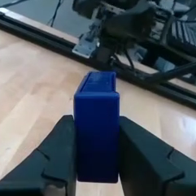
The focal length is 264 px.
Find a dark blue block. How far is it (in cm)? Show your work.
Position in the image: (98, 121)
Endpoints: (75, 126), (119, 126)
Size in the image = 119 - 75 = 44 px
True size ~ 1.6 cm
Depth = focal length * true size / size in the image = 264 * 1.6 / 44 = 9.6 cm
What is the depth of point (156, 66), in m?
0.989
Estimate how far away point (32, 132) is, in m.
0.424
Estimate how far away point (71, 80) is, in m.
0.613
